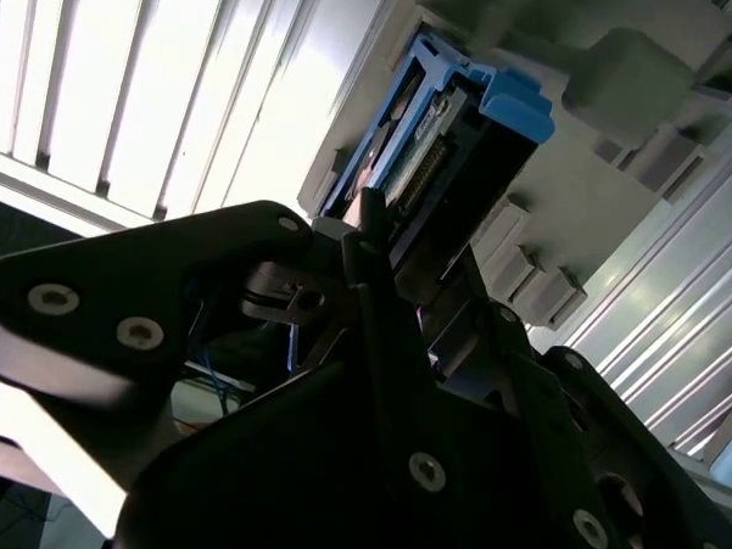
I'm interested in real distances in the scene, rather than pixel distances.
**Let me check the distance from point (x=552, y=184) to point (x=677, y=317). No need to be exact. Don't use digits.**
sixteen centimetres

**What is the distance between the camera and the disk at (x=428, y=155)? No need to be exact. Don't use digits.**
fourteen centimetres

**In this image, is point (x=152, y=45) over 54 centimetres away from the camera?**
no

